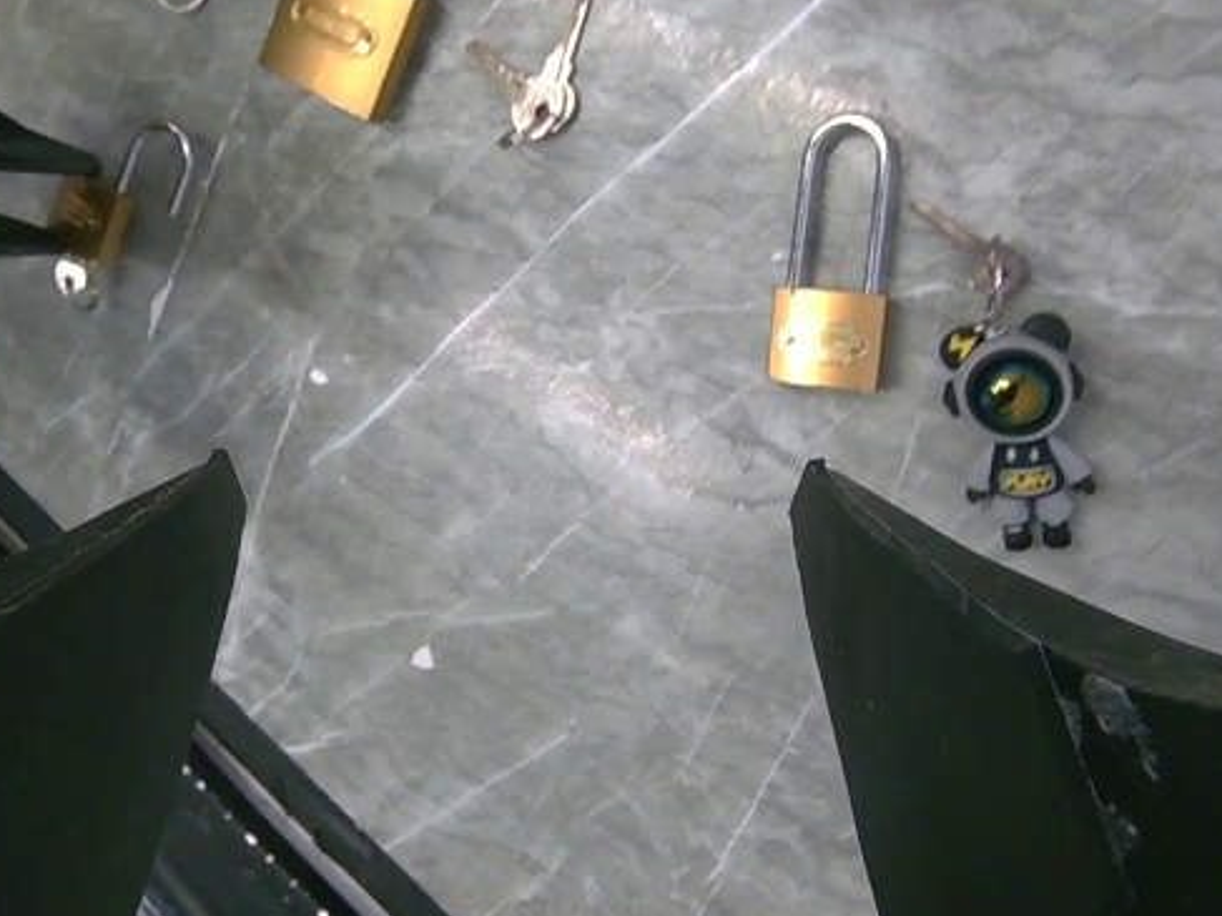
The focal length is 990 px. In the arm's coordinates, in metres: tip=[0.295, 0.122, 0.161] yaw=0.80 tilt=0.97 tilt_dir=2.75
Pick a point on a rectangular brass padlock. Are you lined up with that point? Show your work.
Rectangular brass padlock: at (347, 21)
Spot straight below the gripper: (783, 430)
Gap right in the image ≈ -0.142 m
Gap up in the image ≈ 0.134 m
Image right, in the arm's axes = (cos(yaw), sin(yaw)) = (cos(0.80), sin(0.80)) = (0.697, 0.717)
Image up, in the arm's axes = (-sin(yaw), cos(yaw)) = (-0.717, 0.697)
Move = gap right * image right + gap up * image up = -0.142 * (0.697, 0.717) + 0.134 * (-0.717, 0.697) = (-0.195, -0.008) m
Goal = tip + move = (0.295, 0.122) + (-0.195, -0.008) = (0.100, 0.114) m
Length of the move = sqrt((-0.195)^2 + (-0.008)^2) = 0.195 m
Lined up (within 0.02 m)? 0.195 >= 0.02, so no
